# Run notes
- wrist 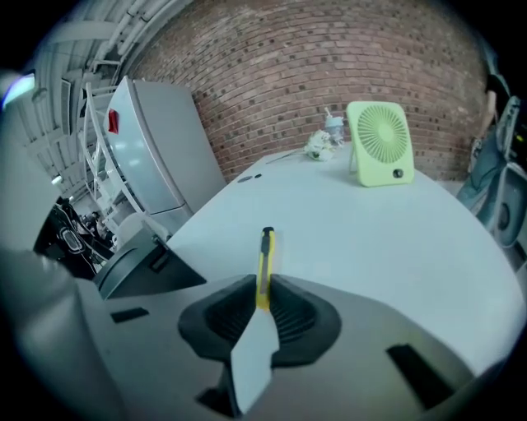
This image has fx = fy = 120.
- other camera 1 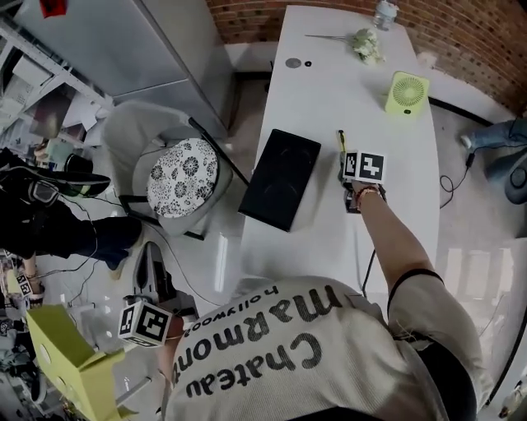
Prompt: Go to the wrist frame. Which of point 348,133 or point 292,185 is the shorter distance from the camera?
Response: Point 292,185.

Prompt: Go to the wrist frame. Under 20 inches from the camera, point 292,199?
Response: Yes.

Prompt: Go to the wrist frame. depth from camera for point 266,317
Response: 3.7 inches.

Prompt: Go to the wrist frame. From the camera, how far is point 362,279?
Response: 3.6 inches.

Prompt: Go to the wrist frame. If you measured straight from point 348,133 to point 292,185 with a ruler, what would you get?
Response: 33.6 inches.

